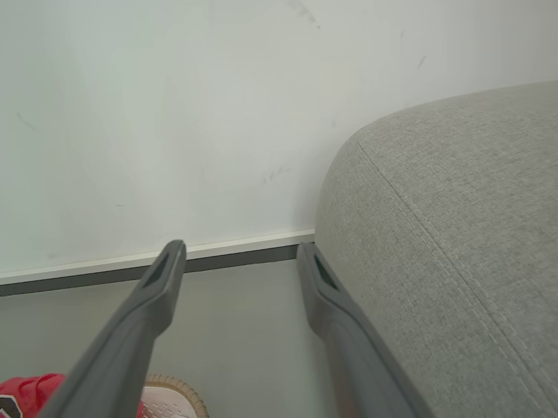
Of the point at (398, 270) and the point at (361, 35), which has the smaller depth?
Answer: the point at (398, 270)
